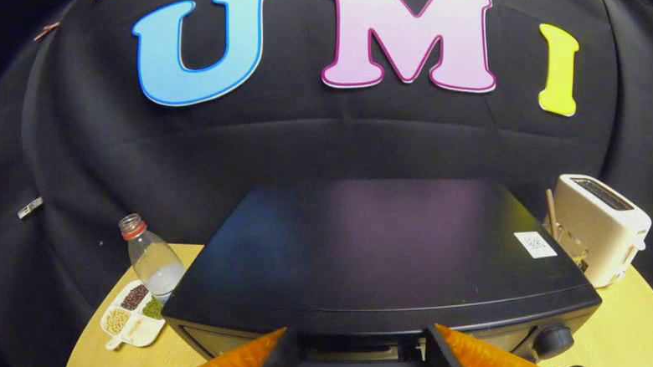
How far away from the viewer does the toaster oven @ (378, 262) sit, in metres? 0.178 m.
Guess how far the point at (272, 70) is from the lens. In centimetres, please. 47.9 cm.
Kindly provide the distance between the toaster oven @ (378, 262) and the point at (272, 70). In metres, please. 0.462 m.
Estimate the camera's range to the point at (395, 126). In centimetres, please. 51.8 cm.
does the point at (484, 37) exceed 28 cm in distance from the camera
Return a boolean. True
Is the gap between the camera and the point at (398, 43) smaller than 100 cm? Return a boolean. True
